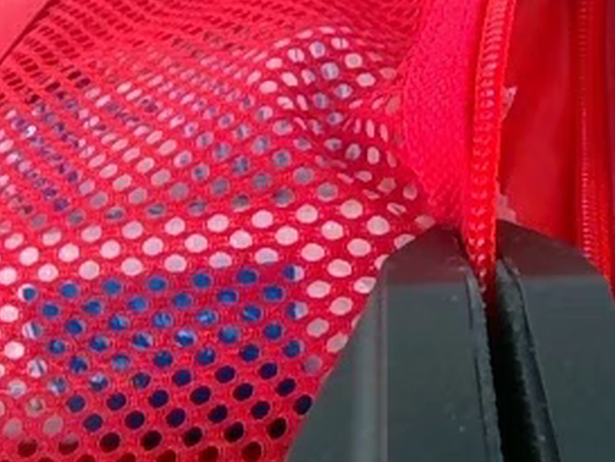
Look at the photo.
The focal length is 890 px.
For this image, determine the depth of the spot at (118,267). About 122mm.
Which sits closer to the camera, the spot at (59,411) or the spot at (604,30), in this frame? The spot at (59,411) is the nearer one.
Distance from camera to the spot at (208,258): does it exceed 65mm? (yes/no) yes
